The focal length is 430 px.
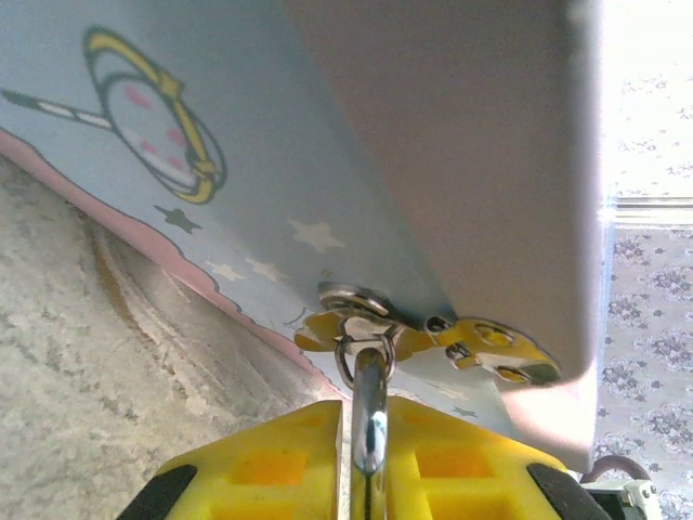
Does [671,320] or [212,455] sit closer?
[212,455]

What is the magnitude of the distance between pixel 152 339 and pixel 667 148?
2.572 feet

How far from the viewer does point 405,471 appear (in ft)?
0.199

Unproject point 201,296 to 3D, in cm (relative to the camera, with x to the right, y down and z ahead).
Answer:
(-3.3, 0.8, 9.3)

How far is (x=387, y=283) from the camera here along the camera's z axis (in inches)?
2.56

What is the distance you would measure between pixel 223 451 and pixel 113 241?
0.136 feet

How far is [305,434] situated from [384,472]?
1.5cm

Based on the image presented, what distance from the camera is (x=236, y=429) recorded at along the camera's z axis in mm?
104

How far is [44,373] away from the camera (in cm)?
6.8

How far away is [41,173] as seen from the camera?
6.5cm

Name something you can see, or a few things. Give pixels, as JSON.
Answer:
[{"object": "pastel tin", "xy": [218, 130]}]

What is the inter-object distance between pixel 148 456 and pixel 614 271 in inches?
32.08

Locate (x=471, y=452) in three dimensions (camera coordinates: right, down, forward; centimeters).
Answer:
(1.9, 3.1, 6.8)

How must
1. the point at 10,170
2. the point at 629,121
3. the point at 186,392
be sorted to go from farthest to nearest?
the point at 629,121, the point at 186,392, the point at 10,170

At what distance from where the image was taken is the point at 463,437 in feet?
0.231

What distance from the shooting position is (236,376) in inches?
4.06

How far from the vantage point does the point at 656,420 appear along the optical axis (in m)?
0.597

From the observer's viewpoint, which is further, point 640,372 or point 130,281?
point 640,372
